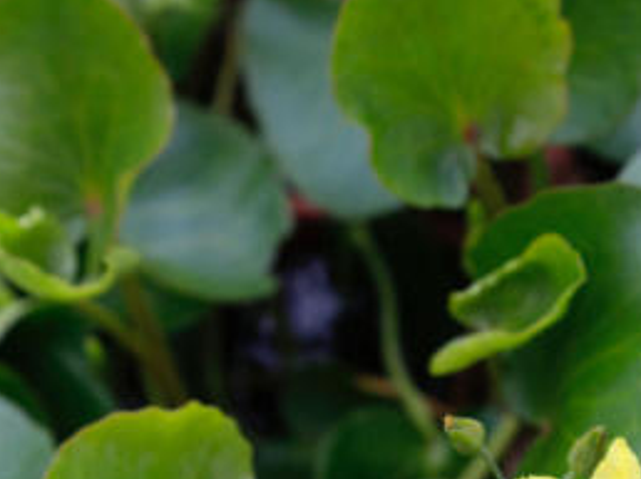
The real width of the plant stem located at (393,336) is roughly 4 millimetres.
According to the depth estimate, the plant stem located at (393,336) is 442 millimetres from the camera.
